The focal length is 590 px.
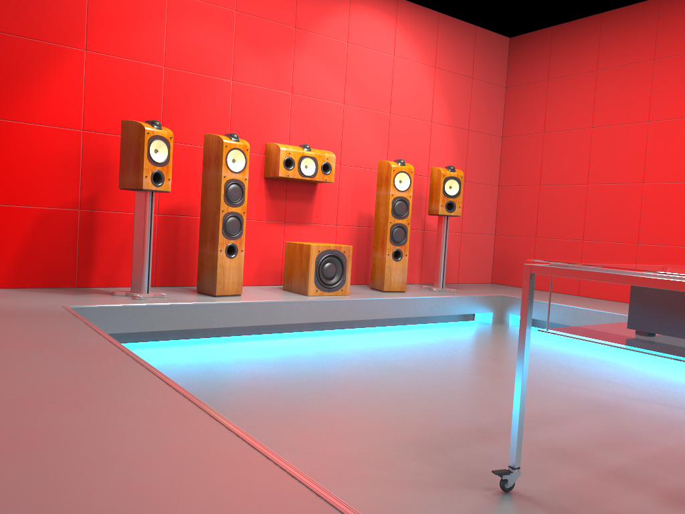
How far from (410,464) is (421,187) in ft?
12.5

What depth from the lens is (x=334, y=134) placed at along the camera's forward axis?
4863mm

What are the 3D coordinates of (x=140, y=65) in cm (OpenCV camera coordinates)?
(-134, -126, 393)

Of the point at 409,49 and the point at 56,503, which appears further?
the point at 409,49

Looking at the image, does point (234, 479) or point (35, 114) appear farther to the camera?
point (35, 114)

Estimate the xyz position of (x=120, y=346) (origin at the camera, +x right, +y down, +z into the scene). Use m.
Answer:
(-0.83, 0.33, 2.22)

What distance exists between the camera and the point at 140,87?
394 cm

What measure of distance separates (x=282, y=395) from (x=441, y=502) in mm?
1069

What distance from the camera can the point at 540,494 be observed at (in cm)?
175

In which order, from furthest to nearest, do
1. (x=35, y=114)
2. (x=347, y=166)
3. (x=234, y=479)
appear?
(x=347, y=166) > (x=35, y=114) > (x=234, y=479)

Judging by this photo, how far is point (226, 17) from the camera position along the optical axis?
4.24 meters

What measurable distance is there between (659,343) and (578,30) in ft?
14.9

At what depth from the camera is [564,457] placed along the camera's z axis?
206 centimetres

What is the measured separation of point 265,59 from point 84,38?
1.27m

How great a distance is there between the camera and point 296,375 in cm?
294

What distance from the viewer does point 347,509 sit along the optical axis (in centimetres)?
105

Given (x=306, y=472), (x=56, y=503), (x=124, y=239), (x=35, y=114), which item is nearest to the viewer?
(x=56, y=503)

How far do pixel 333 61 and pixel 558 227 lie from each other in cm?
255

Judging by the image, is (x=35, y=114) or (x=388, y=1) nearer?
(x=35, y=114)

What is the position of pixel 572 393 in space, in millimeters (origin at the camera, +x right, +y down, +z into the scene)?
(1131, 670, 2921)

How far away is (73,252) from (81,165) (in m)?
0.55

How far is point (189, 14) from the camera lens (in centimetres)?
409

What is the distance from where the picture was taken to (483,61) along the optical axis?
5811 mm
